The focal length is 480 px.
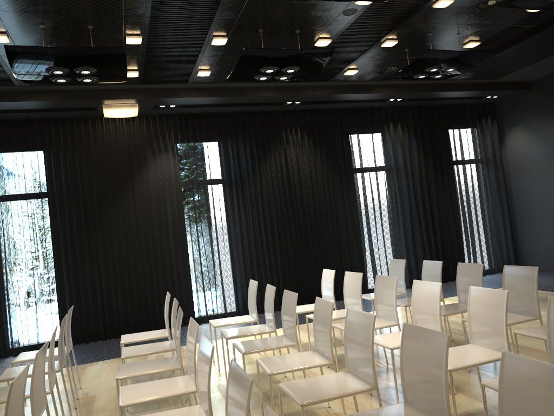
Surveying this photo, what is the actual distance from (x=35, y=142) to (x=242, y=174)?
10.6 ft

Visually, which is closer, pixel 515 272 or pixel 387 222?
pixel 515 272

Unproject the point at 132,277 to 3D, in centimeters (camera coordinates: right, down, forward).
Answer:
(-223, 107, 741)

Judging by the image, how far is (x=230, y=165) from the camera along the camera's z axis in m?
8.13

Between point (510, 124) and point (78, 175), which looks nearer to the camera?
point (78, 175)

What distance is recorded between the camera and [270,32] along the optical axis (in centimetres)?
552

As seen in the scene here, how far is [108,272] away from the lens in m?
7.32

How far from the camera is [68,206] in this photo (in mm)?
7247

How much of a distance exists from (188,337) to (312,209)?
5.26 metres

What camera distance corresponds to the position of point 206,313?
25.4 feet

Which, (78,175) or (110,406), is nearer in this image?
(110,406)

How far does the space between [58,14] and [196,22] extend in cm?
134

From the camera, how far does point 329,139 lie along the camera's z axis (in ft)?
28.7

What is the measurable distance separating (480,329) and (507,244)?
7060mm

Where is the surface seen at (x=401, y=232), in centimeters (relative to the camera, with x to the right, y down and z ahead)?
(235, 45, 904)

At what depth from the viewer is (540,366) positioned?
5.64 ft

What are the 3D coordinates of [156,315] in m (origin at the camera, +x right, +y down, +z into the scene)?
(-1.88, 1.68, 7.51)

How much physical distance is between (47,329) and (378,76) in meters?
6.36

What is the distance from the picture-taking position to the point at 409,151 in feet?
29.9

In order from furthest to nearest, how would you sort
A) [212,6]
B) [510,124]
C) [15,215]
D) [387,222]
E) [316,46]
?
1. [510,124]
2. [387,222]
3. [15,215]
4. [316,46]
5. [212,6]

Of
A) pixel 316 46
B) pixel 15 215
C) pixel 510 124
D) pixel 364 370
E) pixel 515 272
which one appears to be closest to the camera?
pixel 364 370

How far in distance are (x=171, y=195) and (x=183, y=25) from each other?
324cm

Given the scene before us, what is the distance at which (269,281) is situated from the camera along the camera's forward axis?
8.09 metres
